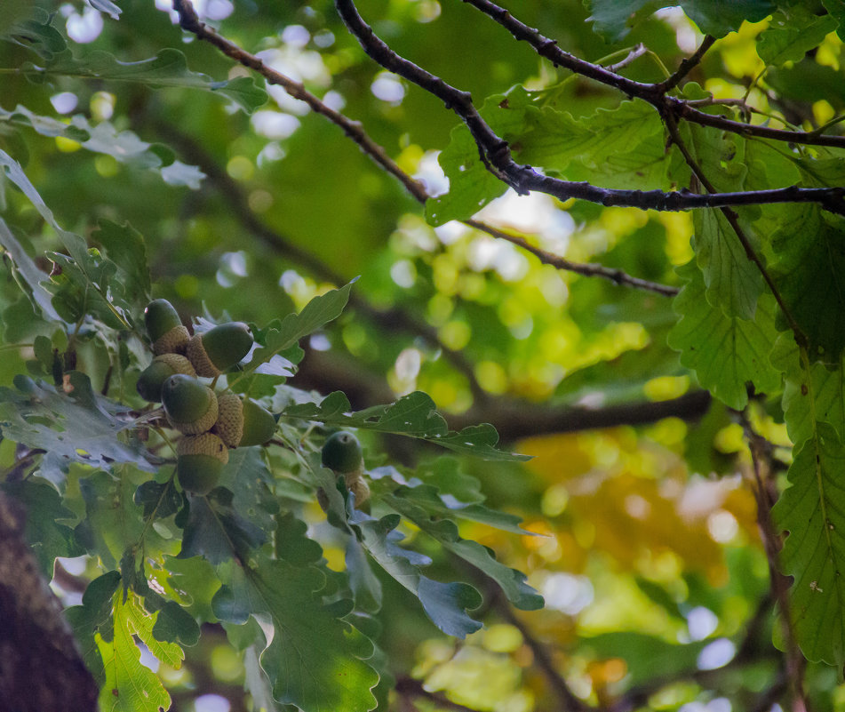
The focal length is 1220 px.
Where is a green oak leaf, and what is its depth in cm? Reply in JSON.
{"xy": [406, 423], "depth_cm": 43.4}
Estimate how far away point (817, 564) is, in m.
0.45
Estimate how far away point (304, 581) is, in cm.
43.7
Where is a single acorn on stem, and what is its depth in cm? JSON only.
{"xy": [346, 463], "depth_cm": 44.8}
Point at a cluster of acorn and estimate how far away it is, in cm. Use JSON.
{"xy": [199, 397], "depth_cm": 41.9}
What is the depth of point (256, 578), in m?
0.43
